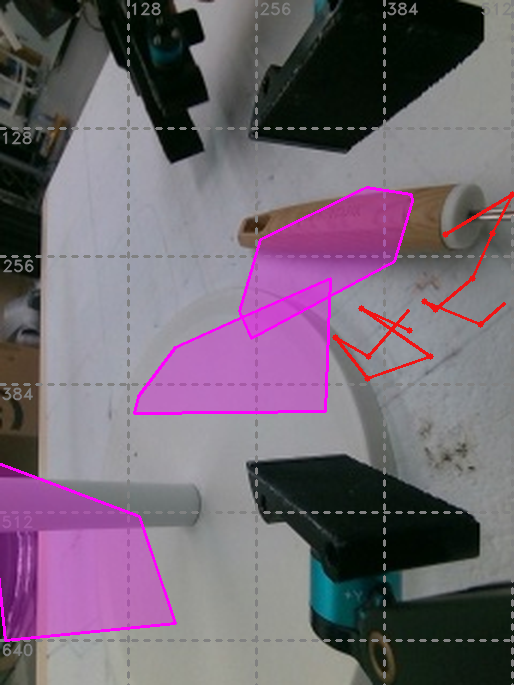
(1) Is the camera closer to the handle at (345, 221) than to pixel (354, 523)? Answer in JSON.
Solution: {"answer": false}
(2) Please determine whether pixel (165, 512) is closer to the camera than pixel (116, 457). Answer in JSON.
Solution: {"answer": true}
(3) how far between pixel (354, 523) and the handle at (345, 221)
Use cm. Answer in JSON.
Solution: {"answer_cm": 12.7}
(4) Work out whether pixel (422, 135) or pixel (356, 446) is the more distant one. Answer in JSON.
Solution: {"answer": "pixel (422, 135)"}
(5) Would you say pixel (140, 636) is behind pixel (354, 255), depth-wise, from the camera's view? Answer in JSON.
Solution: {"answer": true}
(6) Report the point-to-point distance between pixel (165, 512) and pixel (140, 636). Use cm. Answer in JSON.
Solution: {"answer_cm": 7.7}
